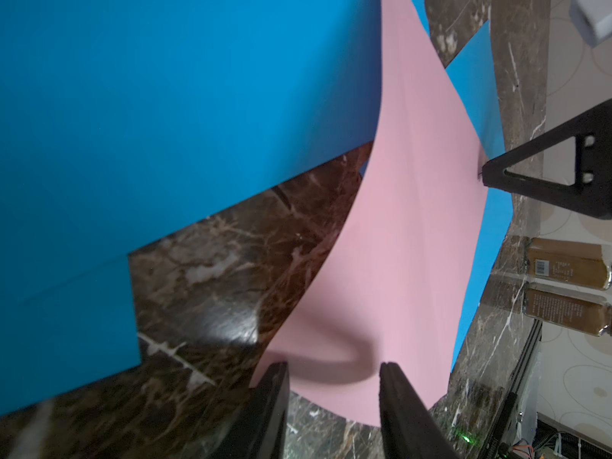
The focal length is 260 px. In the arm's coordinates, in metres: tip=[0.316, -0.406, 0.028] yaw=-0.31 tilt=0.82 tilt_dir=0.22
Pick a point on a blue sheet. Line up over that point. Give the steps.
Blue sheet: at (145, 110)
Where the gripper would land: (310, 358)
Gap right in the image ≈ -0.051 m
Gap up in the image ≈ 0.081 m
Image right, in the arm's axes = (cos(yaw), sin(yaw)) = (cos(-0.31), sin(-0.31)) = (0.952, -0.305)
Image up, in the arm's axes = (-sin(yaw), cos(yaw)) = (0.305, 0.952)
Move = gap right · image right + gap up · image up = -0.051 · (0.952, -0.305) + 0.081 · (0.305, 0.952) = (-0.024, 0.093) m
Target = tip + move = (0.316, -0.406) + (-0.024, 0.093) = (0.292, -0.313) m
Distance to move = √((-0.024)² + 0.093²) = 0.096 m
Lined up before moving (within 0.02 m)? 0.096 ≥ 0.02, so no
